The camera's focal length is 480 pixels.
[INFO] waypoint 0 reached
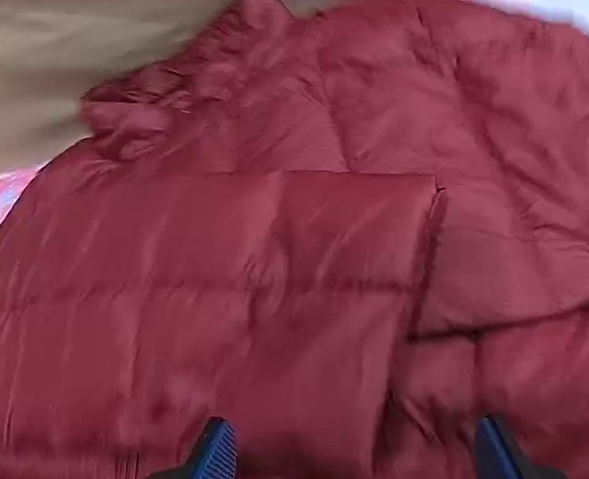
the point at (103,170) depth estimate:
34.4 cm
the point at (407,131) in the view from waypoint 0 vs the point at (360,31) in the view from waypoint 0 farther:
the point at (360,31) in the view from waypoint 0
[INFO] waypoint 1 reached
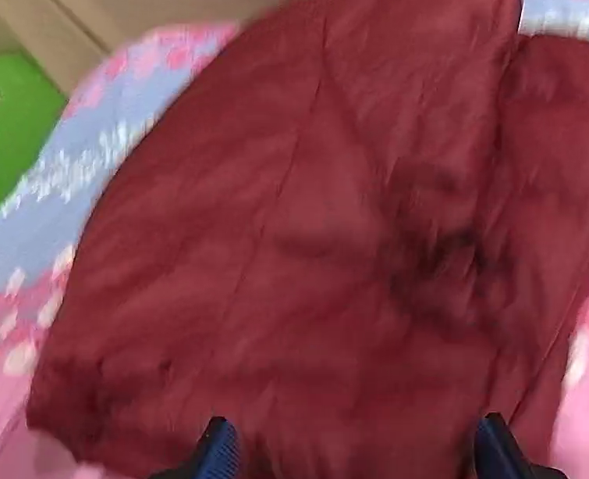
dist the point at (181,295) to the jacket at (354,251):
7.6 cm
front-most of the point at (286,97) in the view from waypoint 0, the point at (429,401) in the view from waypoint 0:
the point at (429,401) in the view from waypoint 0
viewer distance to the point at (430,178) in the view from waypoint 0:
16.4 cm
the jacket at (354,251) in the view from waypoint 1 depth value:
18.2 cm
